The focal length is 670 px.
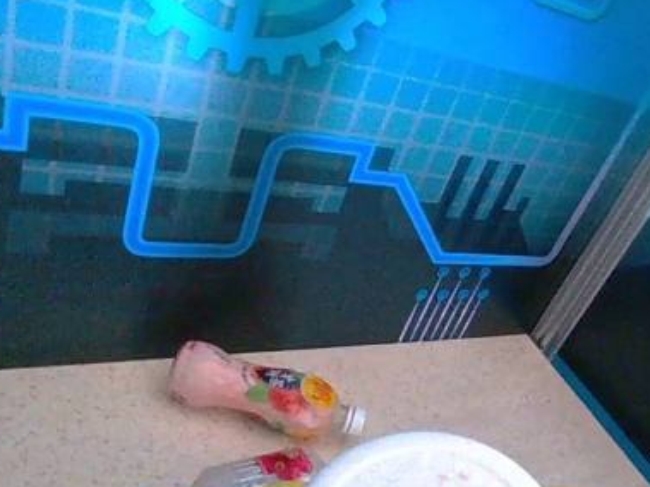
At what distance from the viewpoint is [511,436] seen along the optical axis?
83.8 cm

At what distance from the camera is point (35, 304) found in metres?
0.670

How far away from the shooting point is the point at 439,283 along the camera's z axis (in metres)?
0.888

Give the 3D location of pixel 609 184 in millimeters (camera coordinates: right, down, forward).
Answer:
(399, -84, 900)

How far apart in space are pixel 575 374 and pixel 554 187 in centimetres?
33.0

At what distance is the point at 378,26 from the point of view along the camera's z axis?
628 millimetres

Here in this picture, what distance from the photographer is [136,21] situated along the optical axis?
55.0 centimetres

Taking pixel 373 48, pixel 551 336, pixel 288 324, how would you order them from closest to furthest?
pixel 373 48 < pixel 288 324 < pixel 551 336

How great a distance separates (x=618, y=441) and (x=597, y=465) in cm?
8.7

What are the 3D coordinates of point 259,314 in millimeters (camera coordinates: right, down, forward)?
(-74, 84, 793)

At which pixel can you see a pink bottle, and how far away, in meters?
(252, 386), 0.700 meters

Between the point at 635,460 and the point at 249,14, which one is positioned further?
the point at 635,460

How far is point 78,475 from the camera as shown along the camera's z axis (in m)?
0.623

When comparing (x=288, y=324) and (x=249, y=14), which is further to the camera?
(x=288, y=324)

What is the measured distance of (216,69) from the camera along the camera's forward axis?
0.598 metres

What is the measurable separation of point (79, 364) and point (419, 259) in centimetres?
40.7

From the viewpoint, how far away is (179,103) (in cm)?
60.4

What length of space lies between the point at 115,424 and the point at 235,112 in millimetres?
327
